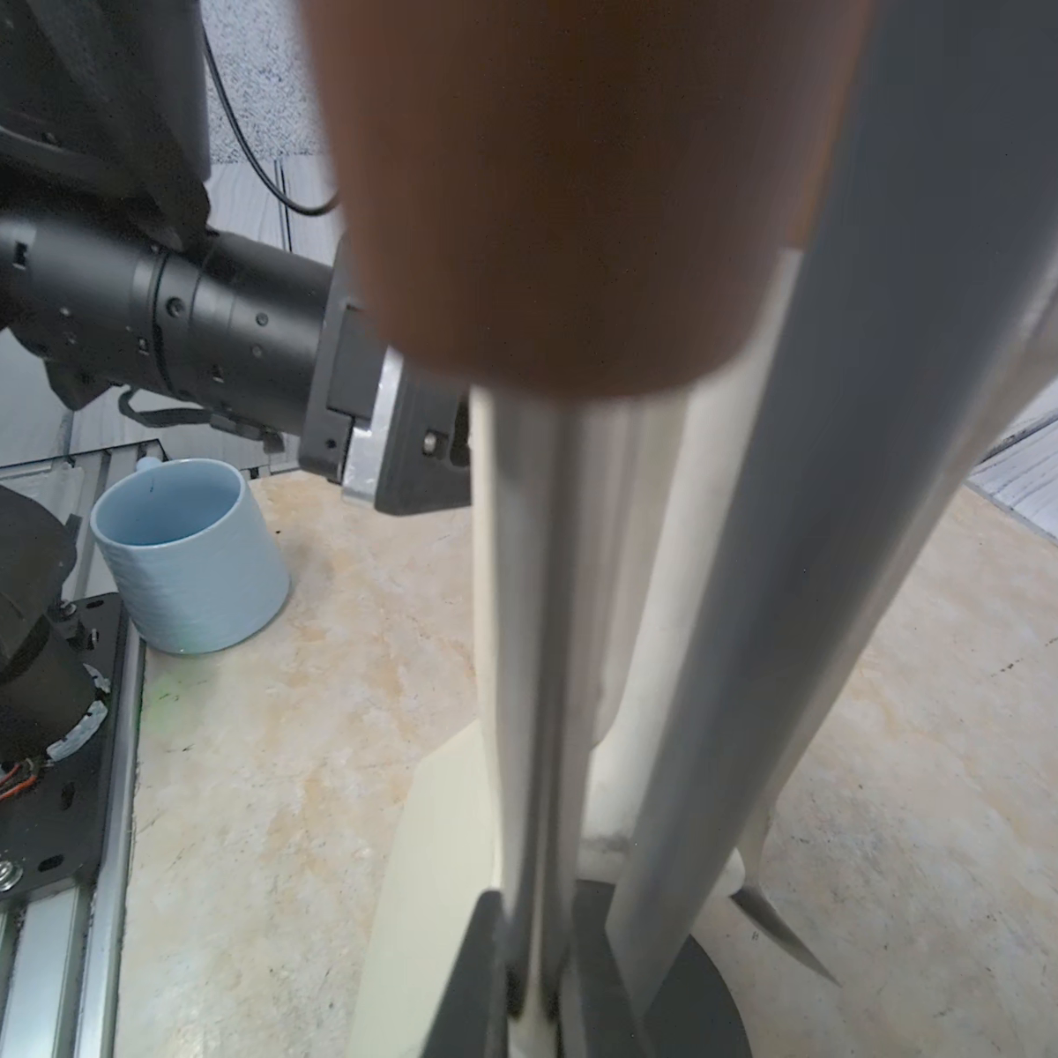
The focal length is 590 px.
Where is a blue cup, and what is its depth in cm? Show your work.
Location: (152, 523)
Opposite edges: (147, 459), (231, 645)
Size in pixels = √((231 − 147)² + (645 − 459)²) = 204 px
Physical size ≈ 12.7 cm
Distance from the camera = focal length × physical size ÷ size in pixels = 590 × 12.7 ÷ 204 = 36.7 cm
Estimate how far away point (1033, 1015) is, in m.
0.26
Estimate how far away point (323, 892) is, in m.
0.30
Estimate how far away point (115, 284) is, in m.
0.18
